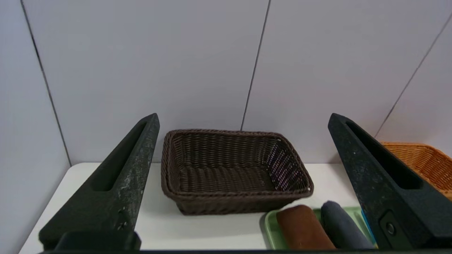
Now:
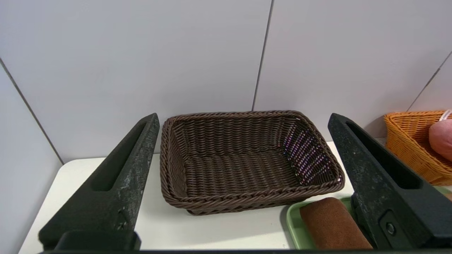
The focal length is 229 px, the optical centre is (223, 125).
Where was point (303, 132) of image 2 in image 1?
[283, 151]
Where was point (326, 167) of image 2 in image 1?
[300, 179]
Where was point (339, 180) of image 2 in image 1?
[309, 189]
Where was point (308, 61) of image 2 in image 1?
[287, 92]
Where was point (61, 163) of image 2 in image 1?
[69, 164]
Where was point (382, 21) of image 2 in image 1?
[345, 66]
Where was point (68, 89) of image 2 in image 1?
[90, 99]
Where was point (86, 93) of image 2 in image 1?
[104, 104]
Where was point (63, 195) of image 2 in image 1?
[69, 191]
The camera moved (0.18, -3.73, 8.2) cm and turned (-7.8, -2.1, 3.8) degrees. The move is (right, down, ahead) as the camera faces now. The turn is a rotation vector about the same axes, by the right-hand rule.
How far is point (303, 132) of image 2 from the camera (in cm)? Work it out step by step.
In image 1: (283, 151)
Lens distortion: small
Without the rotation = (283, 151) rotated by (7.8, 2.1, -3.8) degrees = (292, 116)
Parallax in y = 116 - 132 = -16 px
Pixels from centre = 116 - 125 = -9 px
Depth = (focal length * move down - pixels from centre * move ahead) / parallax = (229 * (-3.73) - (-9) * 8.2) / (-16) = (-854.17 - (-73.8)) / (-16) = -780.37 / (-16) = 48.8 cm
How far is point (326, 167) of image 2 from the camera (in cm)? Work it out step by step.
In image 1: (300, 179)
Lens distortion: small
Without the rotation = (300, 179) rotated by (7.8, 2.1, -3.8) degrees = (310, 142)
Parallax in y = 142 - 167 = -25 px
Pixels from centre = 142 - 125 = 17 px
Depth = (focal length * move down - pixels from centre * move ahead) / parallax = (229 * (-3.73) - 17 * 8.2) / (-25) = (-854.17 - 139.4) / (-25) = -993.57 / (-25) = 39.7 cm
